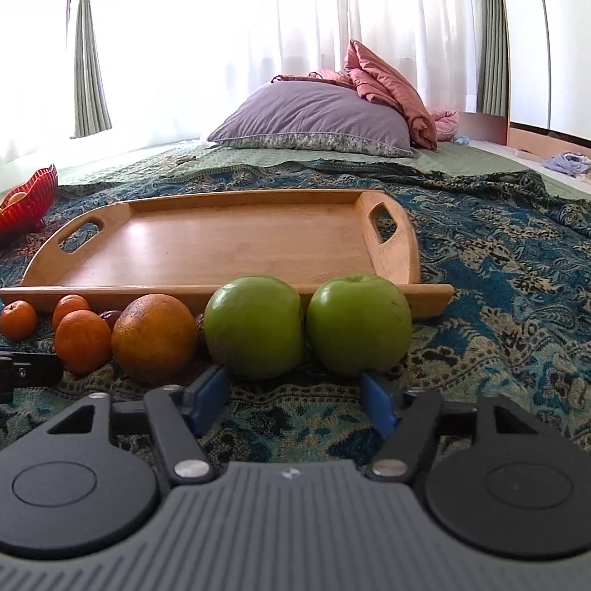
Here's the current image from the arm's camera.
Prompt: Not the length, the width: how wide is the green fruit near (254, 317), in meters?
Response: The physical width of the green fruit near (254, 317) comes out to 0.051 m.

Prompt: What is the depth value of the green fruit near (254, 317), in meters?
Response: The green fruit near (254, 317) lies at roughly 0.162 m from the camera.

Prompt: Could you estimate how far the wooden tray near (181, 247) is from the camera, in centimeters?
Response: The depth of the wooden tray near (181, 247) is 32.2 cm.

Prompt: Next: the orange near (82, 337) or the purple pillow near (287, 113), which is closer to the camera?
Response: Of the orange near (82, 337) and the purple pillow near (287, 113), nearest the camera position is the orange.

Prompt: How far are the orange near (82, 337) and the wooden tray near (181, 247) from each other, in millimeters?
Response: A straight line from the orange near (82, 337) to the wooden tray near (181, 247) would be 167 mm long.

